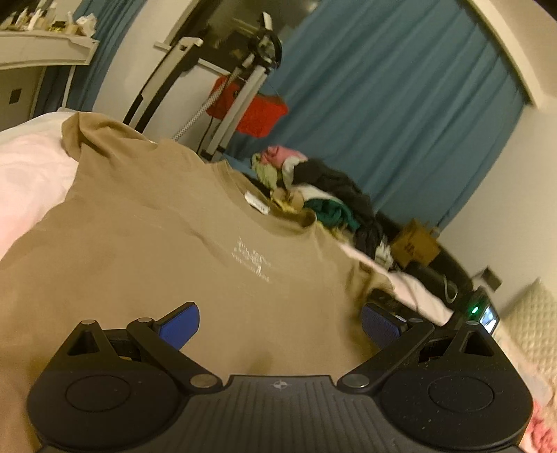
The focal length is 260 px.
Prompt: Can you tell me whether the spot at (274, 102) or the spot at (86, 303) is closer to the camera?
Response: the spot at (86, 303)

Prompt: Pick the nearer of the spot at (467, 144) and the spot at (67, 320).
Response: the spot at (67, 320)

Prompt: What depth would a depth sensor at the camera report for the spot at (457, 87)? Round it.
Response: 1.21 m

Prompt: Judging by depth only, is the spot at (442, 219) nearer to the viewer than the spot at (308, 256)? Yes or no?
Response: no

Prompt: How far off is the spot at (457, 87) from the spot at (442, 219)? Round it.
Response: 1.00 m

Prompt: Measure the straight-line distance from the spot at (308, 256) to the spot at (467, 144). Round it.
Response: 1.75 m

